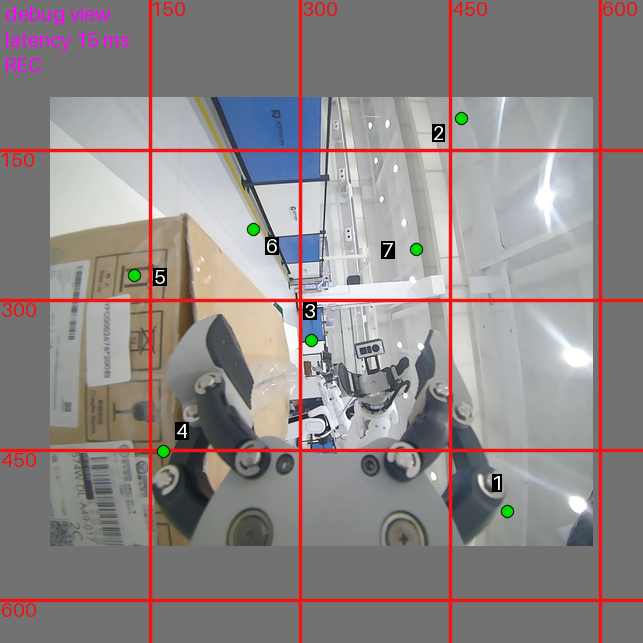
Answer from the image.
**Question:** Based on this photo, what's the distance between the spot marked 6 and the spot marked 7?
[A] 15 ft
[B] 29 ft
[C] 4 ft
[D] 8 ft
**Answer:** A

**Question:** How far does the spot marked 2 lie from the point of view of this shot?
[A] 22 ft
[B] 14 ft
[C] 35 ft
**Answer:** B

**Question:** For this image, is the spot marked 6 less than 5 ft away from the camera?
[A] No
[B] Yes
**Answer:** A

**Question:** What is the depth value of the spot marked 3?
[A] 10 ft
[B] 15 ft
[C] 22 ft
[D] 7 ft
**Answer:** C

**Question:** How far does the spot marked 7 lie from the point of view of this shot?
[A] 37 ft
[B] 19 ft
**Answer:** B

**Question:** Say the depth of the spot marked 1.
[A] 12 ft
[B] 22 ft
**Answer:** A

